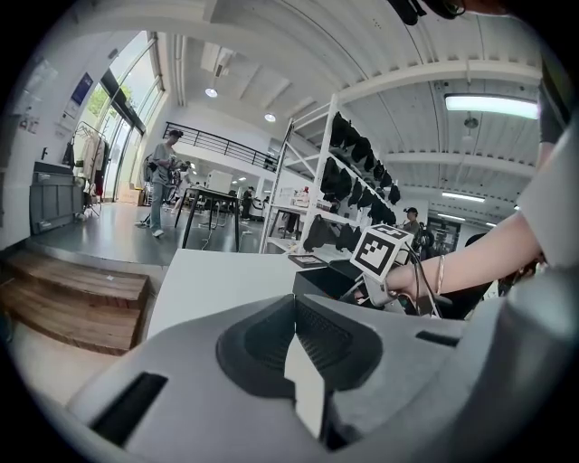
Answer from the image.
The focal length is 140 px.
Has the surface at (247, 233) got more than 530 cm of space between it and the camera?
nope
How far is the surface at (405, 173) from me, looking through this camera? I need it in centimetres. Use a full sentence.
From the viewpoint of this photo, the surface at (405, 173) is 288.8 cm away.
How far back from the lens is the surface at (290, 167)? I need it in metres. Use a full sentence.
From the viewpoint of this photo, the surface at (290, 167) is 1.357 m away.
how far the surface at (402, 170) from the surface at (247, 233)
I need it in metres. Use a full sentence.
Measured in 3D, the distance from the surface at (402, 170) to the surface at (247, 233) is 4.267 m.
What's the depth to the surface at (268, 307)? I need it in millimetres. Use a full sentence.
The range from the camera to the surface at (268, 307) is 77 mm.
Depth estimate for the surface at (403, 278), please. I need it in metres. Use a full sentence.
The surface at (403, 278) appears at a camera distance of 0.163 m.
